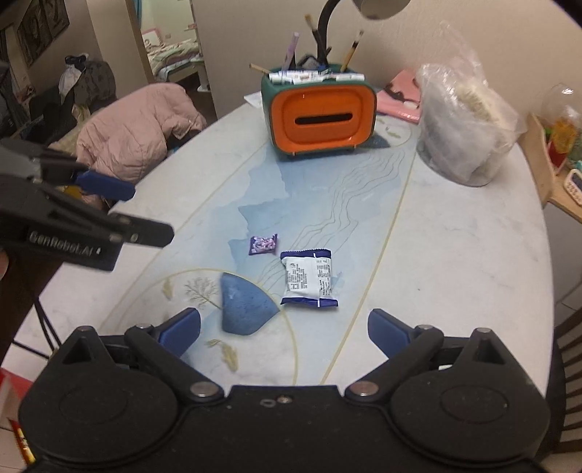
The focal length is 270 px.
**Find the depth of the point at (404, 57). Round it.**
0.61 meters, roughly.

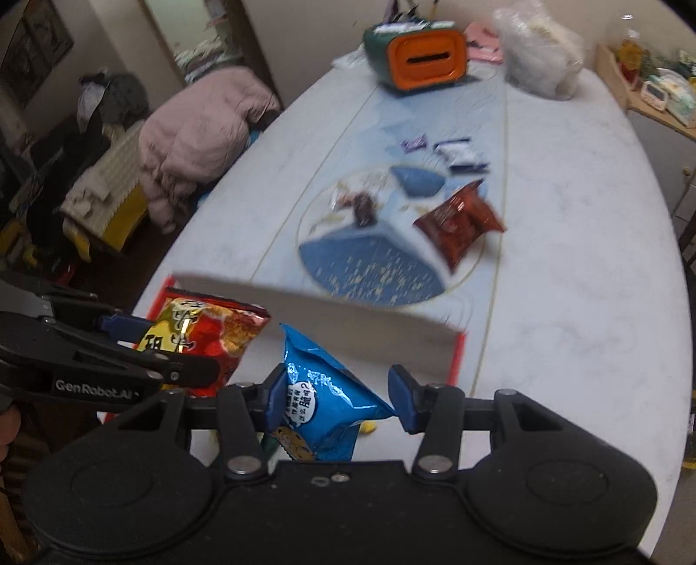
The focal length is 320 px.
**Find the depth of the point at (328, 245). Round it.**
0.41 meters, roughly.

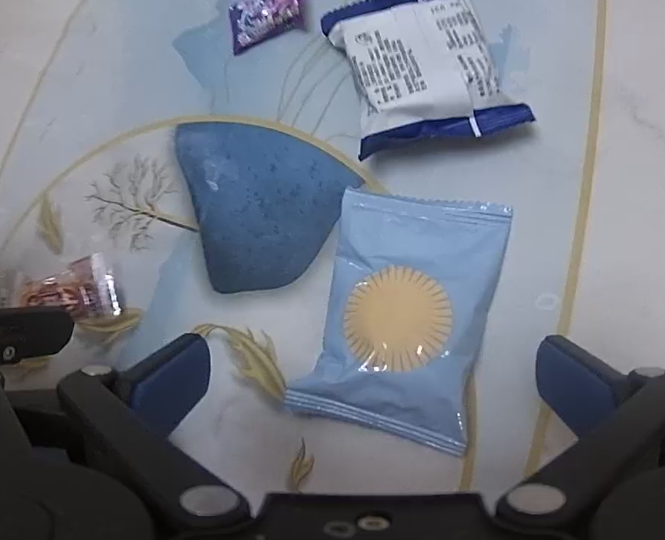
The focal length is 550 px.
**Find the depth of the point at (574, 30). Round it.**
0.20 meters, roughly.

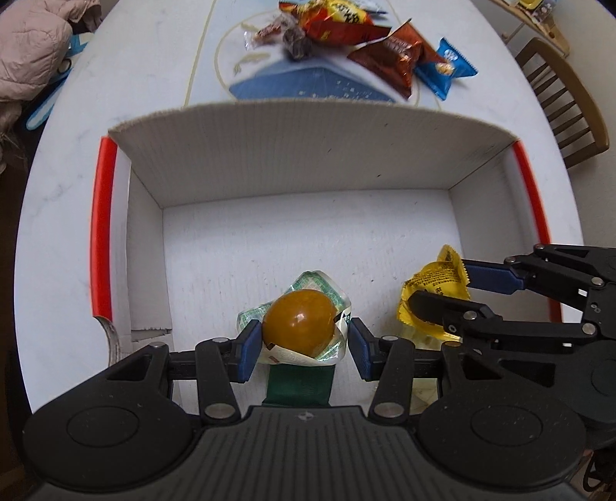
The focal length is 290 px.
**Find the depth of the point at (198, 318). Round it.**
0.21 meters, roughly.

